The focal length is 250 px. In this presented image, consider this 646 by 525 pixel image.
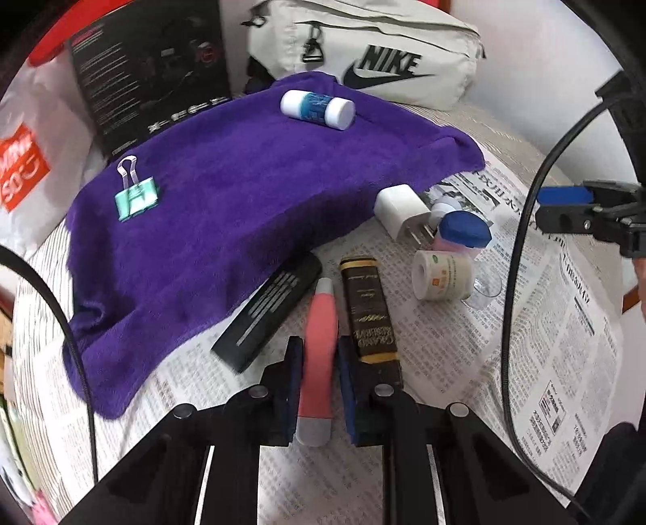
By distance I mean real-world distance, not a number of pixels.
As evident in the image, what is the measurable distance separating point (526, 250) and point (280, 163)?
0.23 m

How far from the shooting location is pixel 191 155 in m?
0.21

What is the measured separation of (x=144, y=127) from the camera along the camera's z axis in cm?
23.5

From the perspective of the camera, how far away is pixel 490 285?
0.14 meters

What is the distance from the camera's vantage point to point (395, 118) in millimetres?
212

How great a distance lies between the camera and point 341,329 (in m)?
0.13

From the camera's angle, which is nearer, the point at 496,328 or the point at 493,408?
the point at 493,408

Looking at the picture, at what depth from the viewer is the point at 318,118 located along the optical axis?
0.22 metres

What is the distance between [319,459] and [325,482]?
1.3 centimetres

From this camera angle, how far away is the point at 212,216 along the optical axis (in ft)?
0.55

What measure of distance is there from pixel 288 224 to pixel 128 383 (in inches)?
5.20

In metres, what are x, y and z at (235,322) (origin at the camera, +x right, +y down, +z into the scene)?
(-0.044, 0.022, 0.124)

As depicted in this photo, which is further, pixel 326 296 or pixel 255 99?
pixel 255 99

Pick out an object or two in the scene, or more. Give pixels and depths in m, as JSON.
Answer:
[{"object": "dark brown box", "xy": [370, 309], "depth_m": 0.128}, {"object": "grey cap", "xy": [313, 432], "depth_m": 0.101}, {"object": "blue-and-white bottle", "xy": [317, 108], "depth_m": 0.211}, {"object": "white roll", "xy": [442, 275], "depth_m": 0.121}, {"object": "blue-capped jar", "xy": [464, 232], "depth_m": 0.126}, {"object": "white charger", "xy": [401, 212], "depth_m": 0.145}]

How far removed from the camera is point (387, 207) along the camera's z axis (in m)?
0.15

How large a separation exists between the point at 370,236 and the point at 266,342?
0.10 m

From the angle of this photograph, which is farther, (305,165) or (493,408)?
(305,165)

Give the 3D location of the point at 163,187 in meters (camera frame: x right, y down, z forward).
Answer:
(-0.147, -0.088, 0.189)
